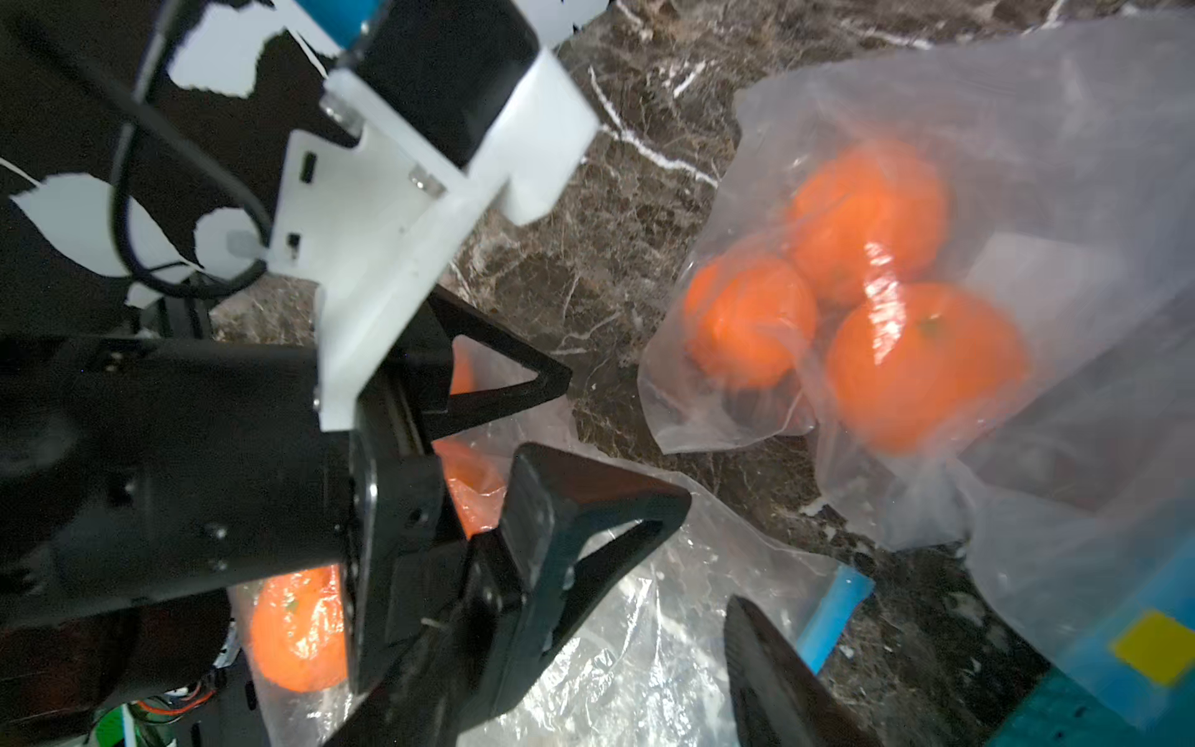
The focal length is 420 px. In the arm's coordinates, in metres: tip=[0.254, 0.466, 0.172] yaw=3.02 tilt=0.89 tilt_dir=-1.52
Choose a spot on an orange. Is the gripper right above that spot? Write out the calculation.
Orange: at (927, 353)
Where the gripper would land: (649, 597)
Gap right in the image ≈ 0.130 m
Gap up in the image ≈ 0.093 m
Image right, in the arm's axes = (cos(yaw), sin(yaw)) = (cos(3.02), sin(3.02)) = (-0.993, 0.121)
Image up, in the arm's axes = (-sin(yaw), cos(yaw)) = (-0.121, -0.993)
Move = gap right · image right + gap up · image up = 0.130 · (-0.993, 0.121) + 0.093 · (-0.121, -0.993) = (-0.140, -0.077) m
New position = tip + move = (0.254, 0.466) + (-0.140, -0.077) = (0.114, 0.389) m
Distance to move = √((-0.140)² + (-0.077)²) = 0.160 m
Lined up (within 0.02 m)? 0.160 ≥ 0.02, so no
